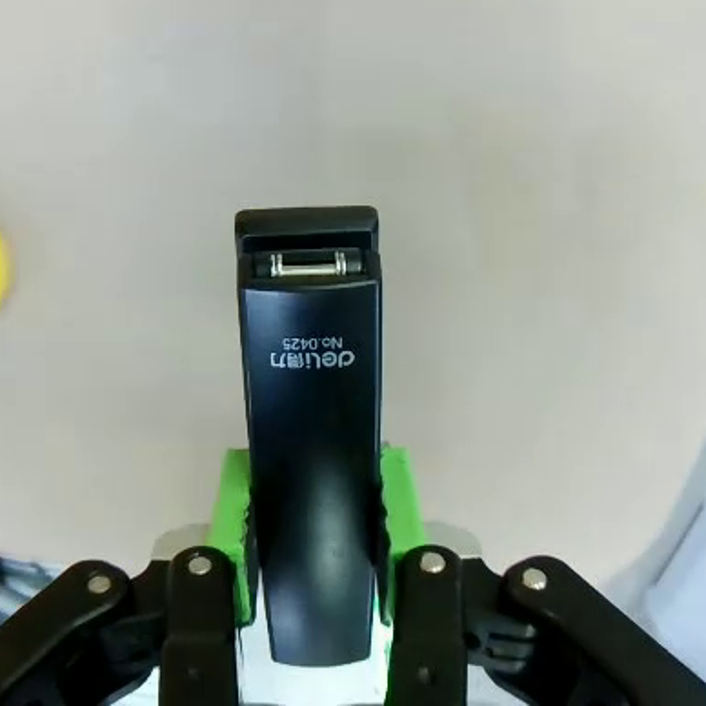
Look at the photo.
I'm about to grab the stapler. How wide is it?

Measured across, the stapler comes to 0.024 metres.

